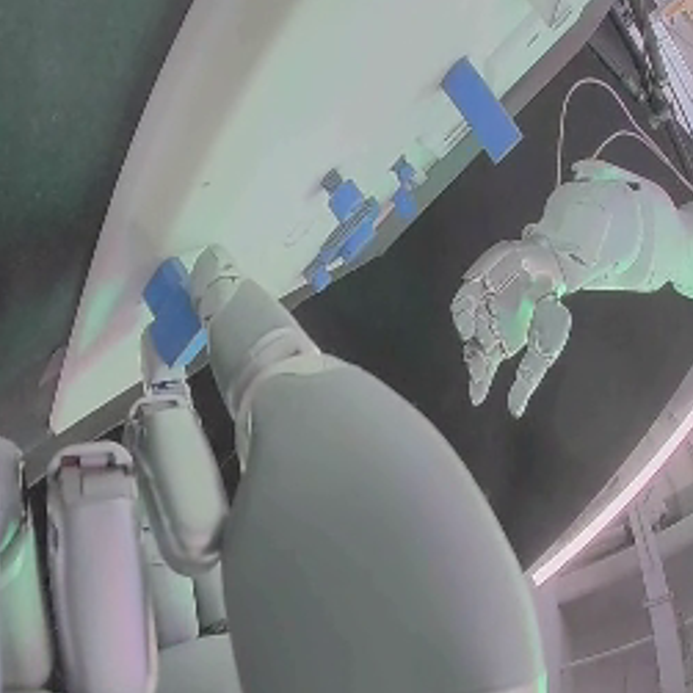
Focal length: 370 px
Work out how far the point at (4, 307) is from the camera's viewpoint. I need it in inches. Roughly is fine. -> The camera is 3 in from the point at (4, 307).
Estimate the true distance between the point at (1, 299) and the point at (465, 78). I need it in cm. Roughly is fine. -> My estimate is 18 cm.
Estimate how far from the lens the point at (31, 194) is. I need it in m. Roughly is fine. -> It's roughly 0.06 m from the lens.
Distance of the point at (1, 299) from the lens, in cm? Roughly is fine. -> 7 cm or so.
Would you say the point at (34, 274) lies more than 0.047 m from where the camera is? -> yep
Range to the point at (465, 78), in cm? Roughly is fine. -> Looks like 15 cm.
